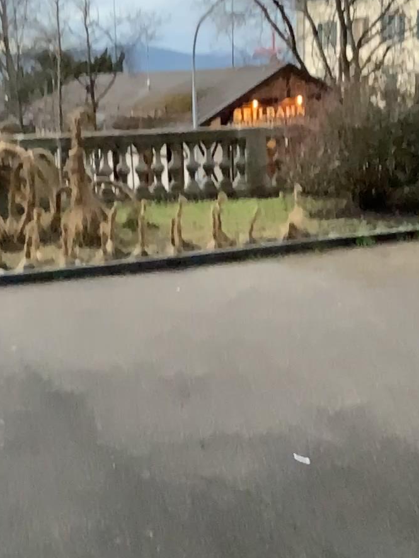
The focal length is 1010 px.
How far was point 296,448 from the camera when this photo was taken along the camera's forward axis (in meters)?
4.26

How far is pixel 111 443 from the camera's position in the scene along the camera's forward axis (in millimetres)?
4385

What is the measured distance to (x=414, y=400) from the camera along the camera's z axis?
4.86 metres

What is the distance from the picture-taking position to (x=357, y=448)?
4233 millimetres
